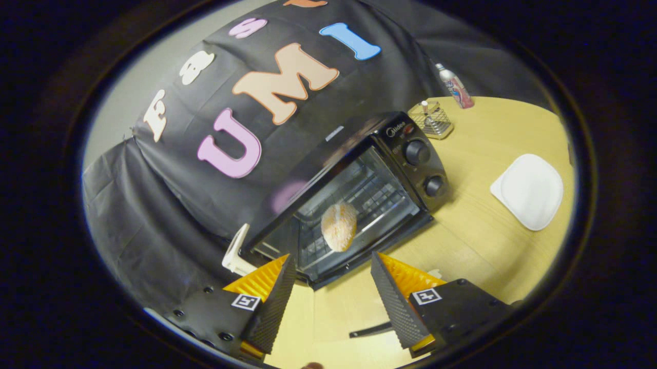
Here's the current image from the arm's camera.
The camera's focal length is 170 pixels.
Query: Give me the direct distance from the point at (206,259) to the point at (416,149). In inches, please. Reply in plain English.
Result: Straight-line distance, the point at (206,259) to the point at (416,149): 40.6 in.
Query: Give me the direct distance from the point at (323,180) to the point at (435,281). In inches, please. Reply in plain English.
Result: Straight-line distance, the point at (323,180) to the point at (435,281): 6.3 in.
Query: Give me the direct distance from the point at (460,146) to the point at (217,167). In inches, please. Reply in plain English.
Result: Straight-line distance, the point at (460,146) to the point at (217,167): 35.8 in.
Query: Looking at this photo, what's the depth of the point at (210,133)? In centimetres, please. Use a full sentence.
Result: The camera is separated from the point at (210,133) by 55.9 cm.
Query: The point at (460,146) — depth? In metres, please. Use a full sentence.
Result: From the lens, the point at (460,146) is about 0.308 m away.
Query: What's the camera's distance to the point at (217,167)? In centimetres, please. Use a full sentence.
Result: The camera sees the point at (217,167) at a depth of 64.5 cm.
